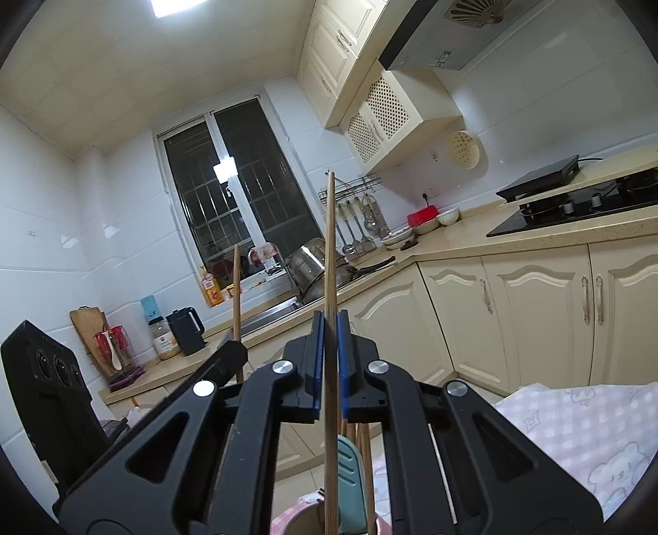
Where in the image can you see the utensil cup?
(306, 514)

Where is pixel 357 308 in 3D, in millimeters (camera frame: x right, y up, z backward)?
(109, -231, -1040)

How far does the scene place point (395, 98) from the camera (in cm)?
106.2

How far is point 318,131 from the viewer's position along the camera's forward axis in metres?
1.663

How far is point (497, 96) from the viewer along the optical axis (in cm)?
81.8

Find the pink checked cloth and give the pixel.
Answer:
[576,424]

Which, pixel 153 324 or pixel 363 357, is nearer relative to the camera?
pixel 363 357

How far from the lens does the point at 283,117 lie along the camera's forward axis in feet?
5.291

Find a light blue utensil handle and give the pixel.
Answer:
(350, 485)

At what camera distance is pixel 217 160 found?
5.144 ft

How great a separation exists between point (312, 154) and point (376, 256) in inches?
31.65

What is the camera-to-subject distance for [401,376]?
71mm

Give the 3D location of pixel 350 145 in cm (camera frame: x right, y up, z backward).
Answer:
(13.3, 76.4, -169.7)

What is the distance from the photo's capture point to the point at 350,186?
5.487 ft

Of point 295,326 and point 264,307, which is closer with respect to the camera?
point 295,326

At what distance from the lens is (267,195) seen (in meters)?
1.640

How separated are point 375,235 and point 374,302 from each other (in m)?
0.711

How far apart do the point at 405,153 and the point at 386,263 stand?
806 mm
